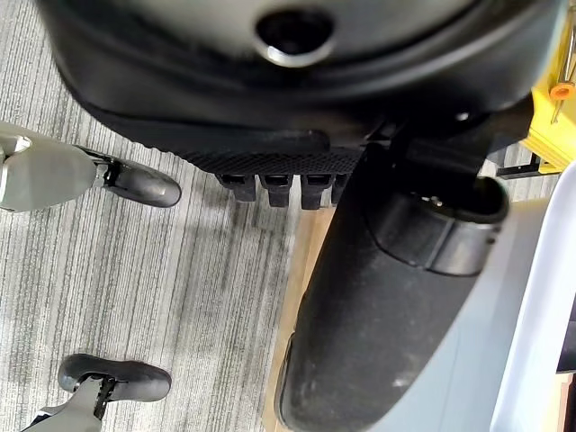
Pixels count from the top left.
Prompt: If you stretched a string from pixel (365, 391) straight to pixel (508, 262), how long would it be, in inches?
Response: About 8.7 inches

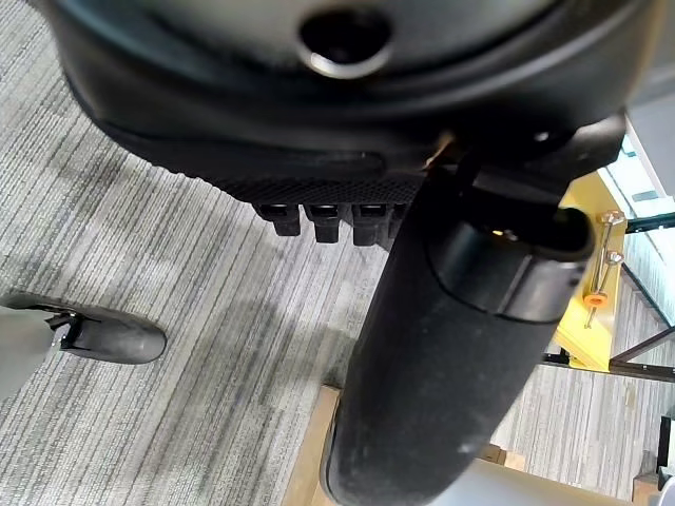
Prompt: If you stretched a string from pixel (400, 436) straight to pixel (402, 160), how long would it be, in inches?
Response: About 2.5 inches

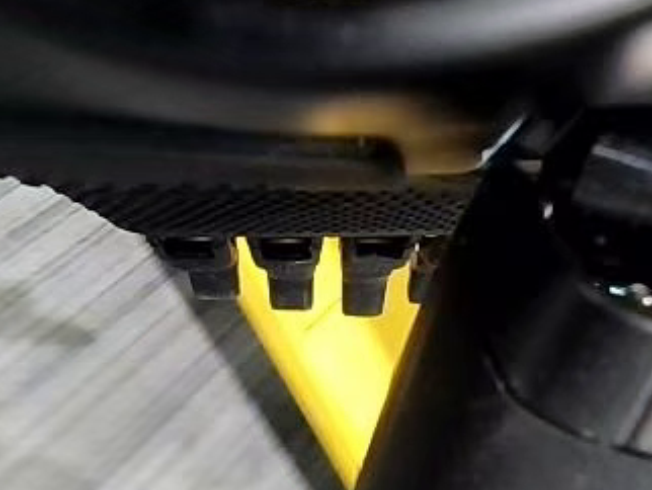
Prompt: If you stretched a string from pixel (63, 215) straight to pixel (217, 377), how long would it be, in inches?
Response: About 11.1 inches

